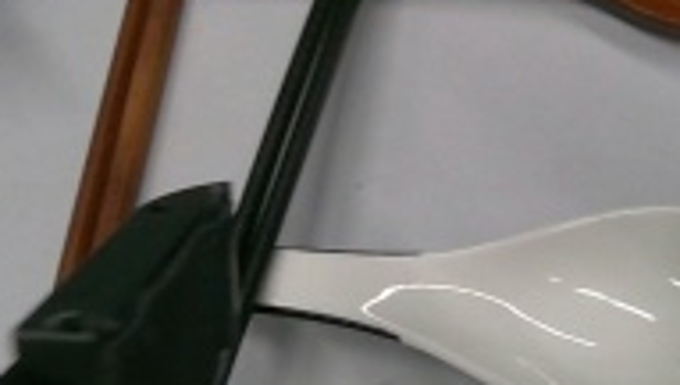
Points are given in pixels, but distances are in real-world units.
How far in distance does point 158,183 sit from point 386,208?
0.192 ft

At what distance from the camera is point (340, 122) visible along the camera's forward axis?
191mm

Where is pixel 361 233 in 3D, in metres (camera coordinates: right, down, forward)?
(0.005, 0.009, 0.171)

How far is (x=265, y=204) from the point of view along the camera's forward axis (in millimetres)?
165

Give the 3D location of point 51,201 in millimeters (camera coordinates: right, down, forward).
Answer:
(-71, 2, 199)

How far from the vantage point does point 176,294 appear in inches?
3.01

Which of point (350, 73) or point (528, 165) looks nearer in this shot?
point (528, 165)

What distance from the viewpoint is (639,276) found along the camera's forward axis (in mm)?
133

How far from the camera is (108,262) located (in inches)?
3.05

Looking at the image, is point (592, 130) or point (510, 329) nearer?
point (510, 329)

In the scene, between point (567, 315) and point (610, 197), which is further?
point (610, 197)

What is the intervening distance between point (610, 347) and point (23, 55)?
186 mm

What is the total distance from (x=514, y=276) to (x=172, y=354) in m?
0.085

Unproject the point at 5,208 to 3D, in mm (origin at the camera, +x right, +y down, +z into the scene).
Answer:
(-83, 4, 202)

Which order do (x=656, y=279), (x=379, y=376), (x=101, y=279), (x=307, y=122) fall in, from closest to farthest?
(x=101, y=279), (x=656, y=279), (x=379, y=376), (x=307, y=122)

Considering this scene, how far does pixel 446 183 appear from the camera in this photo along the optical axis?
0.173m

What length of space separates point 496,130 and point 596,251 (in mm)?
46

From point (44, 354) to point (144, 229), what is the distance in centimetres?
2.1

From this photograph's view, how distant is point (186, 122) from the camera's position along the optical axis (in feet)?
0.668

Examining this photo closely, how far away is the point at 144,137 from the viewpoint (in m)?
0.199

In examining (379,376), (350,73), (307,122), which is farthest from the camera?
(350,73)

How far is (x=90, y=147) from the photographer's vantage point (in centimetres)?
19.8
